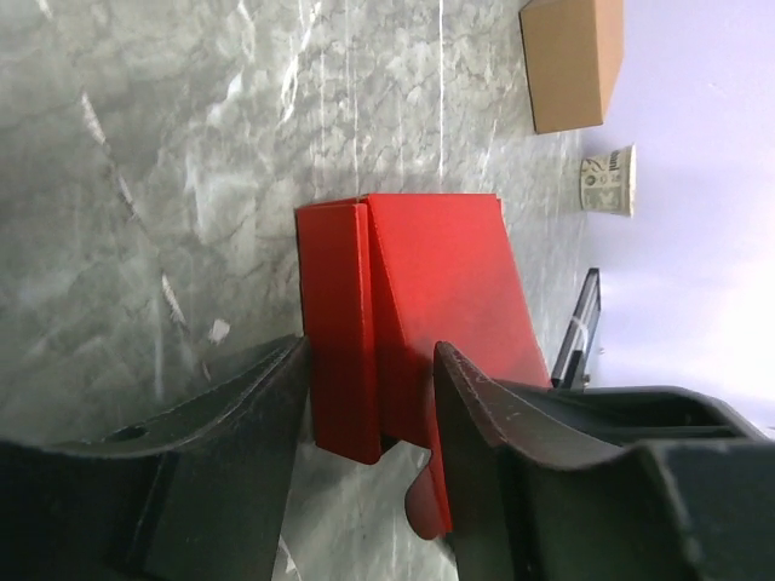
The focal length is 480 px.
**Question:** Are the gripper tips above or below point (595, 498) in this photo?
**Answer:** Above

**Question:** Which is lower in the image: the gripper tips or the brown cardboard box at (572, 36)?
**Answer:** The gripper tips

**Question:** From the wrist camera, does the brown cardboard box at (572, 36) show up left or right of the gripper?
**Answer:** Right

